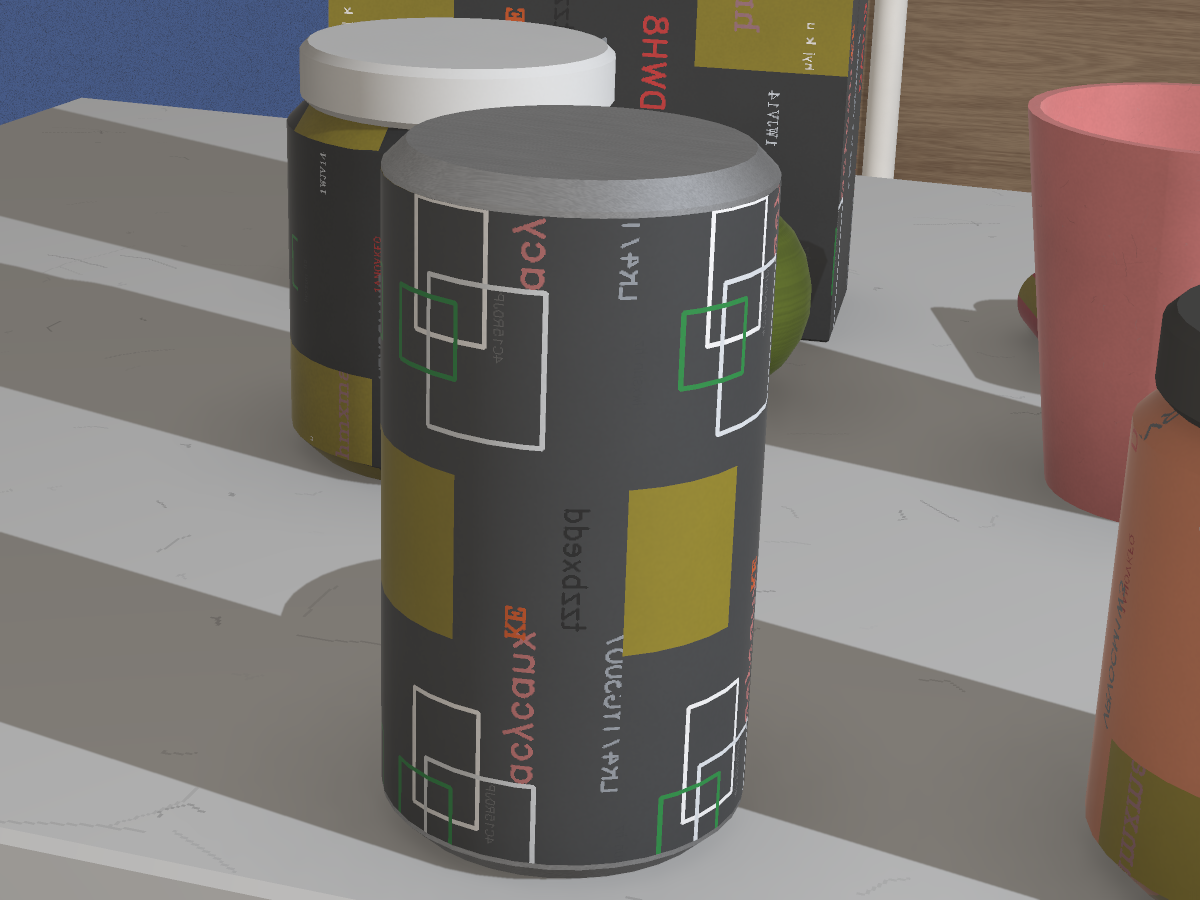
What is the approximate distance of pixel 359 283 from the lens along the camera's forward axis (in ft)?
1.737

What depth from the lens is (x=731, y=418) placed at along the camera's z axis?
356 mm

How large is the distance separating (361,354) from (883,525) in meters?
0.134

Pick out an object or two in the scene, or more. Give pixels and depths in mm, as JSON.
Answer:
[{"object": "can", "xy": [571, 479], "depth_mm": 347}]

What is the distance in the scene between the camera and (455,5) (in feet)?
2.171

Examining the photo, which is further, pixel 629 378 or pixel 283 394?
pixel 283 394

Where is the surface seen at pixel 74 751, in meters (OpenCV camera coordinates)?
(-0.099, 0.057, 0.413)

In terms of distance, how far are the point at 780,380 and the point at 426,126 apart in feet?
0.934

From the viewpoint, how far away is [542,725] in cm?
36.2

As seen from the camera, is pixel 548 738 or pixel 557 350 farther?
pixel 548 738

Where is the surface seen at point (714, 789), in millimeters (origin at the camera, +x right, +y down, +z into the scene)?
(20, 59, 380)

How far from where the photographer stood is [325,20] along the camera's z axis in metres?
4.044

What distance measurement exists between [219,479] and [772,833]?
0.209 m

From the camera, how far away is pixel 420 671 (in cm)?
37.0

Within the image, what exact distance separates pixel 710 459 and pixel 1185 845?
0.101m

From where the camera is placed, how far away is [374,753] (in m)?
0.416

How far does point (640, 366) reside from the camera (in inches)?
13.46

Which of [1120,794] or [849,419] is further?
[849,419]
